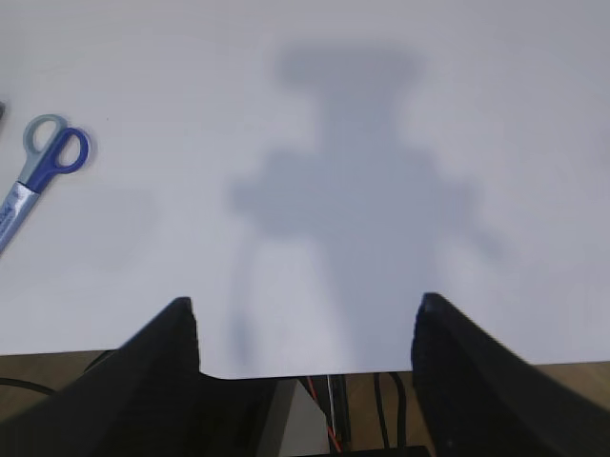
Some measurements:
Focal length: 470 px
Relative to the gripper, how far over to the left or right is the blue scissors at <39, 172>? Give it in cm. A rough figure will do. Say it as you would aloud.
=> Nineteen centimetres to the left
If the gripper moves 10 centimetres in the direction it points, is it still short of the blue scissors at <39, 172>, or not? (yes/no)
=> Yes
